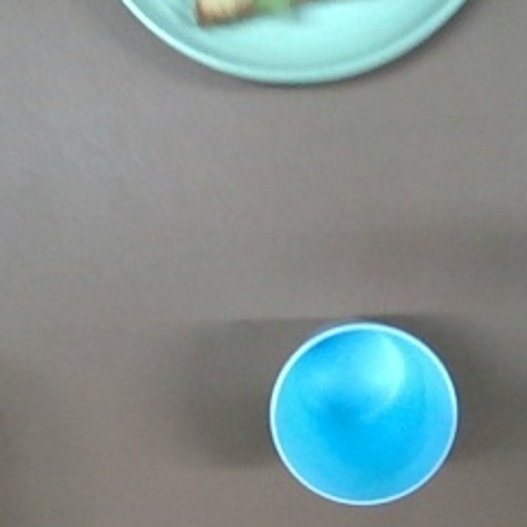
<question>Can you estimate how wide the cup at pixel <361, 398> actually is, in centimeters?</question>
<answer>approximately 8.5 centimeters</answer>
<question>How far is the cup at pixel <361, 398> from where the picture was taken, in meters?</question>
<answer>approximately 0.432 meters</answer>
